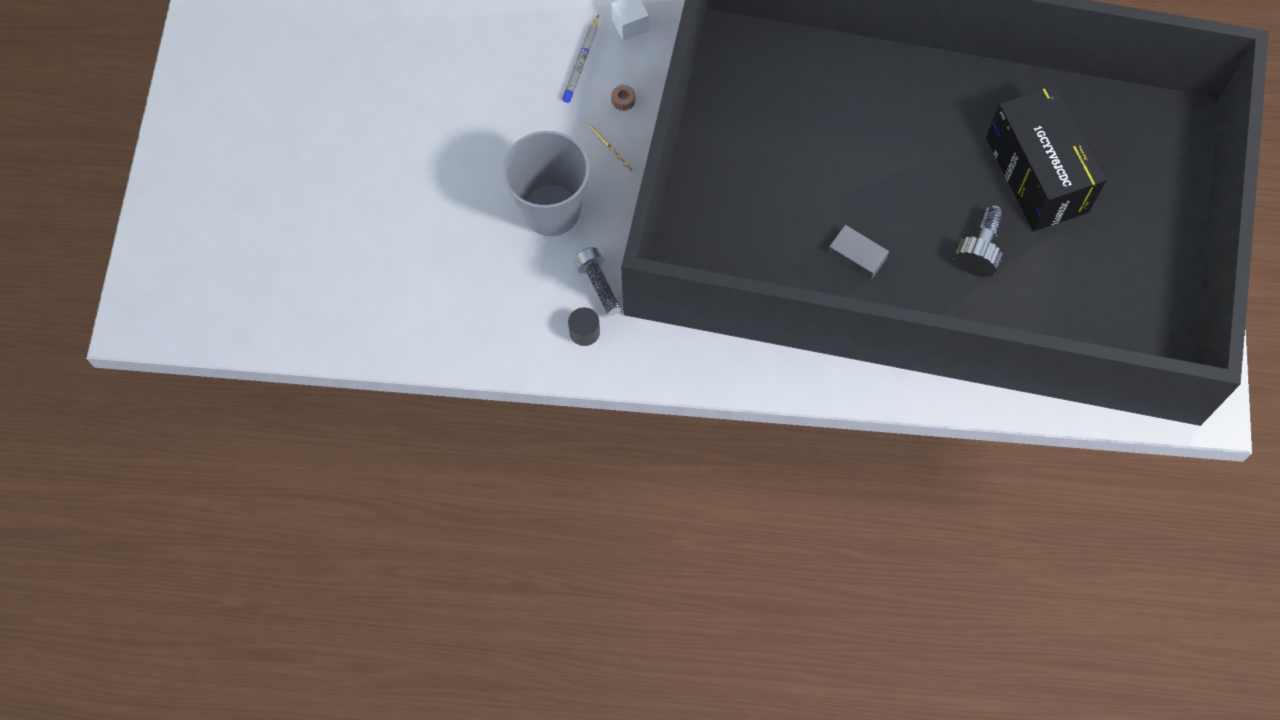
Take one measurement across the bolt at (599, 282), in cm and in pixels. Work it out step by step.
True size ≈ 7.6 cm
Edges: (583, 250), (615, 314)
Size in the image = √((615 - 583)² + (314 - 250)²) = 72 px
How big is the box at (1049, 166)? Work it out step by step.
True size ≈ 13.9 cm
Edges: (1015, 98), (1075, 216)
Size in the image = √((1075 - 1015)² + (216 - 98)²) = 132 px
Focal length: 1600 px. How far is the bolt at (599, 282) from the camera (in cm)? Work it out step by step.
Distance = focal length × true size / size in the image = 1600 × 7.6 / 72 = 168.9 cm
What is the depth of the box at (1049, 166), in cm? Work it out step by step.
Distance = focal length × true size / size in the image = 1600 × 13.9 / 132 = 168.5 cm
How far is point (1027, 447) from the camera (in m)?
2.48
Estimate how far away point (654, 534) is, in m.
2.43
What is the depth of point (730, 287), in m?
1.56
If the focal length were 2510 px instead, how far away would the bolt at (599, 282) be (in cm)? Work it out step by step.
Distance = focal length × true size / size in the image = 2510 × 7.6 / 72 = 264.9 cm
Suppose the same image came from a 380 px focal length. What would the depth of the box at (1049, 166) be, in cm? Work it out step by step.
Distance = focal length × true size / size in the image = 380 × 13.9 / 132 = 40.0 cm
